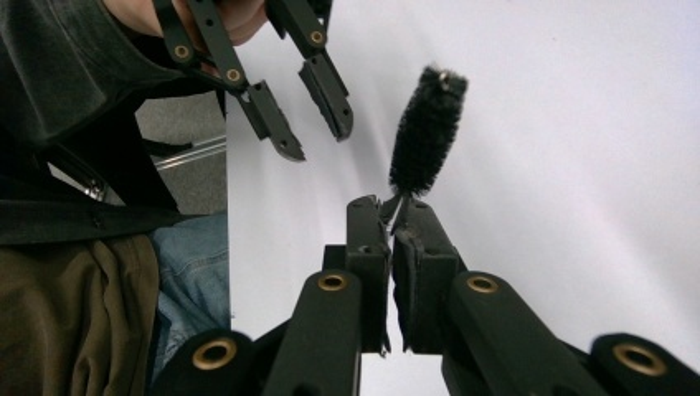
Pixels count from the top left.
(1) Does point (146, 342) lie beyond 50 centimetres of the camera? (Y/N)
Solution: N.
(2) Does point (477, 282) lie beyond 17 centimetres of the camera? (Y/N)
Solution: N.
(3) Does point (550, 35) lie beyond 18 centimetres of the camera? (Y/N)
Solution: Y.
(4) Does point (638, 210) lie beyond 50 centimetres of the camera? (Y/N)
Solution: N.
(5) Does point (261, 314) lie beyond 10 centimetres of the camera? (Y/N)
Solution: Y.
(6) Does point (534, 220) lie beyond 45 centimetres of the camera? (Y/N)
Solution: N.
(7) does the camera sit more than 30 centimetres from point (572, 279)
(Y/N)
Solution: N.
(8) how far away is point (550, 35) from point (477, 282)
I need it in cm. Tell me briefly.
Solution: That's roughly 32.7 centimetres.
